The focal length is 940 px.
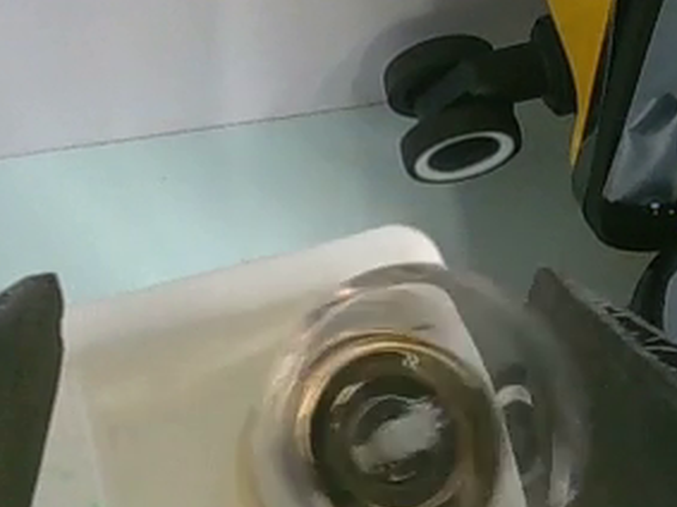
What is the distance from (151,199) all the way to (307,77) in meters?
0.097

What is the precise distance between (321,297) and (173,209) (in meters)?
0.293

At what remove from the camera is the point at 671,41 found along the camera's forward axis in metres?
0.342

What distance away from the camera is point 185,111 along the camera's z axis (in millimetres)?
453

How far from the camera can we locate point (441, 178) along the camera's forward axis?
43.6 centimetres

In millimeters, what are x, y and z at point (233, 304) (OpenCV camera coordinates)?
(-19, 9, 173)

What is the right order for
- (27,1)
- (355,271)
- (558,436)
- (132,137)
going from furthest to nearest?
(132,137) → (27,1) → (355,271) → (558,436)

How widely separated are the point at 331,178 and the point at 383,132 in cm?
3.8

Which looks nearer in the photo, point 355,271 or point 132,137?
point 355,271

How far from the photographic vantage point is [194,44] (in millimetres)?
405

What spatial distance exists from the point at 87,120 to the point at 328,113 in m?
0.125

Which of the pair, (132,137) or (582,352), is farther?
(132,137)

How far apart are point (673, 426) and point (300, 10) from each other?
0.329m

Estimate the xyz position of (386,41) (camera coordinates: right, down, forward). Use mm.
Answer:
(23, -101, 441)

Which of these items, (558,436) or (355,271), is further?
(355,271)

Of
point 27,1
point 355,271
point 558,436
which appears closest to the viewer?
point 558,436

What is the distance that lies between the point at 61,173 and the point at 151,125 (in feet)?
0.165

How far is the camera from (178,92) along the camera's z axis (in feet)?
1.430

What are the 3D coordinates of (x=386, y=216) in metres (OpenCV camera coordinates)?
(0.024, -0.019, 0.471)

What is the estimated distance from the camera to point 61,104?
1.381 ft

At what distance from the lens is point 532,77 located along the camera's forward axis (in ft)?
1.303

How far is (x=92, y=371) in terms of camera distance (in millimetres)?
172

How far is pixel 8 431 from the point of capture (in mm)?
128
